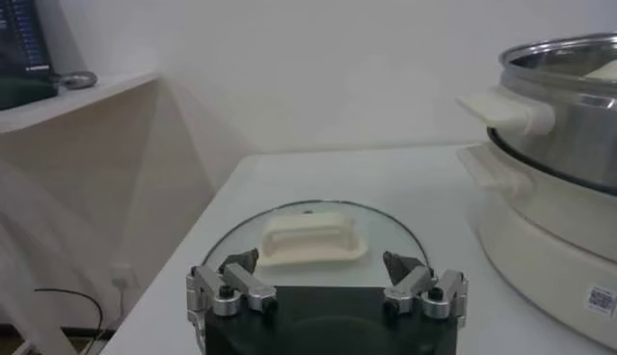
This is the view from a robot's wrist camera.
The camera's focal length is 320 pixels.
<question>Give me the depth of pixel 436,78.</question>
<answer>The depth of pixel 436,78 is 0.606 m.</answer>
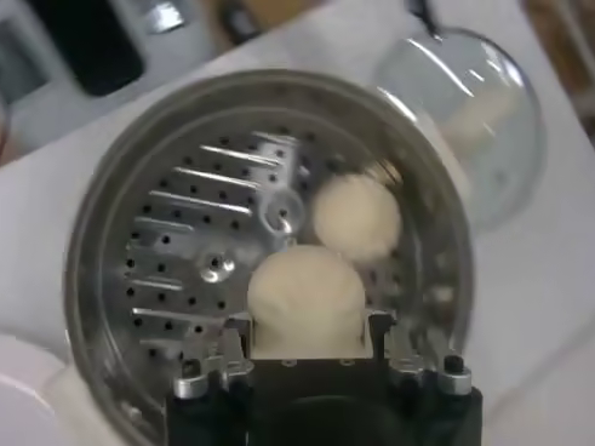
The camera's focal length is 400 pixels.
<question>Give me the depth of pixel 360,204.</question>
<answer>The depth of pixel 360,204 is 0.321 m.</answer>
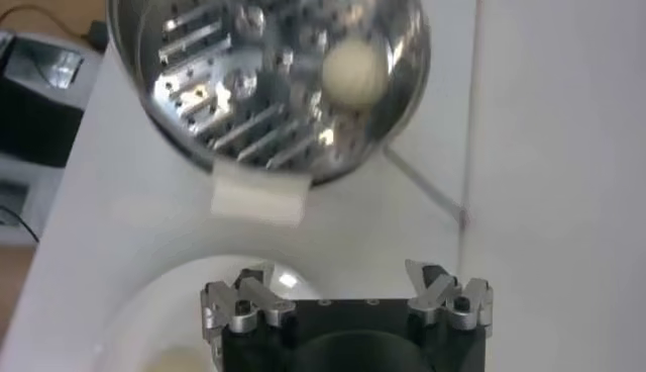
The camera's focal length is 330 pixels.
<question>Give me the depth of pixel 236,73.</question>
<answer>The depth of pixel 236,73 is 0.357 m.</answer>
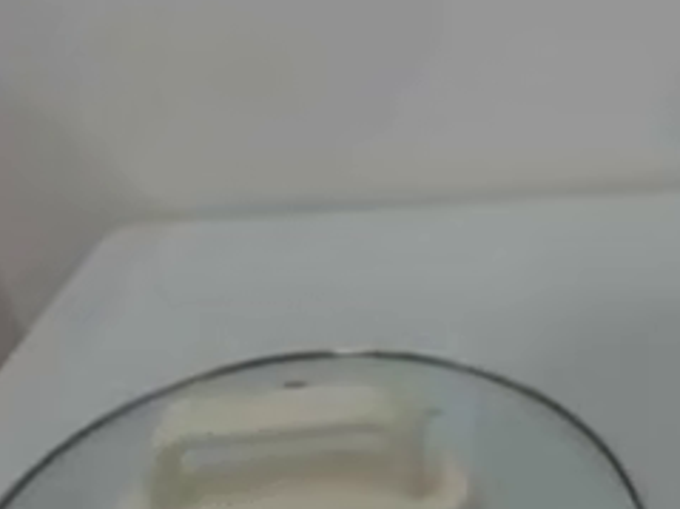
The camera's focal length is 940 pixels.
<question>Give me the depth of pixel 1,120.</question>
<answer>The depth of pixel 1,120 is 0.708 m.</answer>
